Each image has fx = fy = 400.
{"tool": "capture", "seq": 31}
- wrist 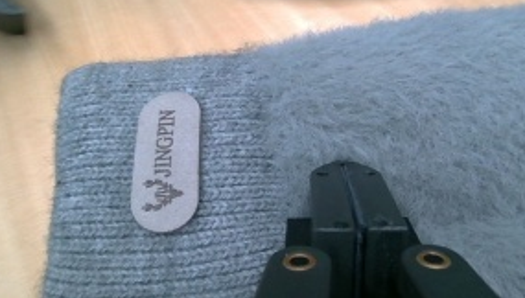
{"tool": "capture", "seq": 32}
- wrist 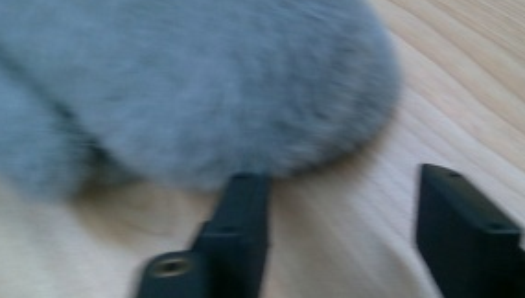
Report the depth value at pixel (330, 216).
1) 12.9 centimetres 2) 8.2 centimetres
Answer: 1
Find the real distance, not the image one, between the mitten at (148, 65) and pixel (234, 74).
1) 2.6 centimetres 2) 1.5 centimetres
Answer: 1
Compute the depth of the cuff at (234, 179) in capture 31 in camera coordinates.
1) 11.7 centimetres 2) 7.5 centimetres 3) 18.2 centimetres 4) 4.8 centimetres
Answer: 1
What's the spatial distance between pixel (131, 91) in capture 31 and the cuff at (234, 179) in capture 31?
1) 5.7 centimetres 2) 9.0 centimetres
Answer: 1
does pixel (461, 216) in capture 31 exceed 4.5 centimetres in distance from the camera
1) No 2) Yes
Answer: 2
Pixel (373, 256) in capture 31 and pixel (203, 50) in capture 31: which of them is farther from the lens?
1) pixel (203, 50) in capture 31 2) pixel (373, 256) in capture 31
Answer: 1
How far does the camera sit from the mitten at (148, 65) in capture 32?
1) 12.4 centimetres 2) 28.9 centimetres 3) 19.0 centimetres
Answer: 1
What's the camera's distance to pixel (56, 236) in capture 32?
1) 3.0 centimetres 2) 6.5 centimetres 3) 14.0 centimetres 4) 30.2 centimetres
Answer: 3
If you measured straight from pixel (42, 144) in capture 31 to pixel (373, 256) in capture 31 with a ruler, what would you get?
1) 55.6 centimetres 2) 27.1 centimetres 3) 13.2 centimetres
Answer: 3
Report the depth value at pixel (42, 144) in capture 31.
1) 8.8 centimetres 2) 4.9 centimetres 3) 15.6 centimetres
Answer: 3
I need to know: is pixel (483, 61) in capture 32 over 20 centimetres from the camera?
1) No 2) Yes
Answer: 1
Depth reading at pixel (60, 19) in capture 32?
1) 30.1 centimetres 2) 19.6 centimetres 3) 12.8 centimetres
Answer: 3
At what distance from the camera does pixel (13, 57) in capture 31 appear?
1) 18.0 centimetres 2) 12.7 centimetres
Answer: 1
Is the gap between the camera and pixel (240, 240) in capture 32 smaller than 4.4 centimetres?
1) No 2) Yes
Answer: 1
